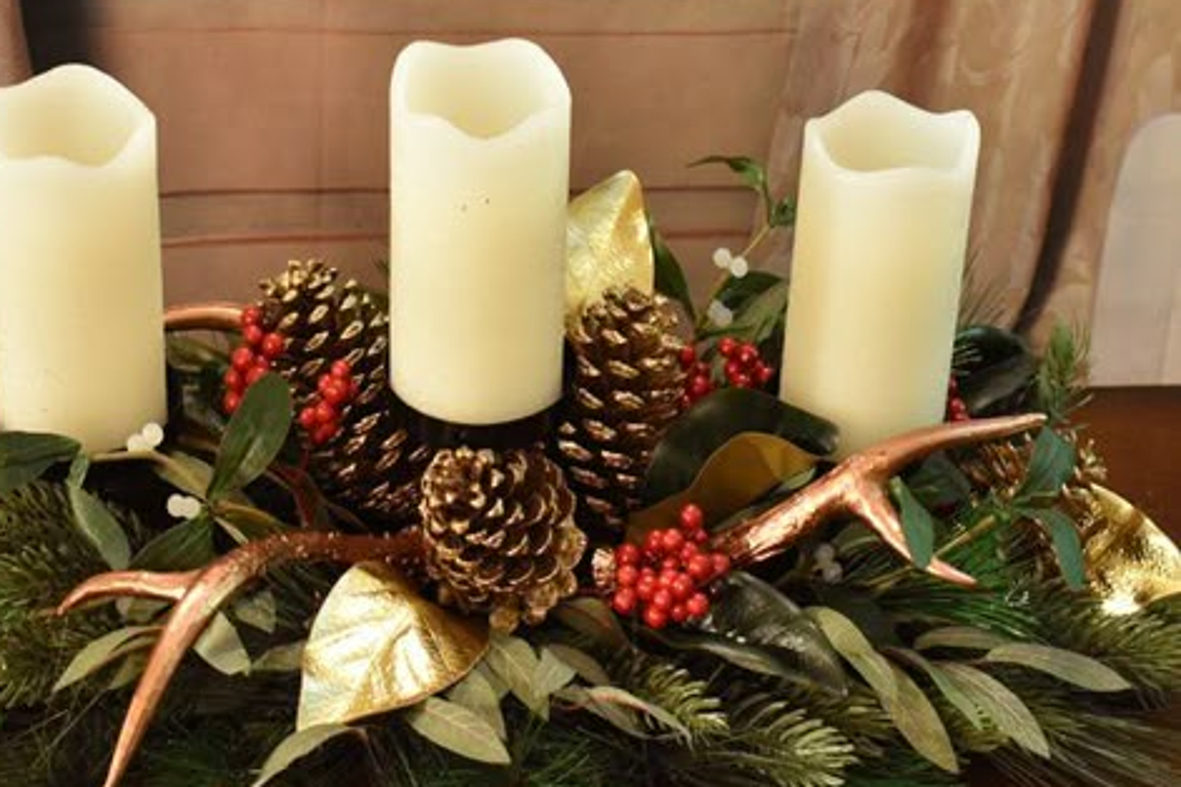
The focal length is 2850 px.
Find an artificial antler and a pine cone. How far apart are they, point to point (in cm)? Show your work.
Artificial antler: pixel (206, 605), depth ≈ 106.7 cm
Pine cone: pixel (372, 414), depth ≈ 116.6 cm
Gap in the image plane ≈ 9.2 cm
Depth gap = 116.6 - 106.7 = 9.9 cm
Total distance = sqrt(gap in the image plane^2 + depth gap^2) = sqrt(9.2^2 + 9.9^2) = 13.5 cm
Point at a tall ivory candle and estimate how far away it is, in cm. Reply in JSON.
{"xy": [477, 231], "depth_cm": 109.7}
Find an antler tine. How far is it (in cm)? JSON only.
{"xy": [863, 495], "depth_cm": 112.2}
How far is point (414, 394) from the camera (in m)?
1.14
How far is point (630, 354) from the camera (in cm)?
116.7
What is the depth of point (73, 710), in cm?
110.8
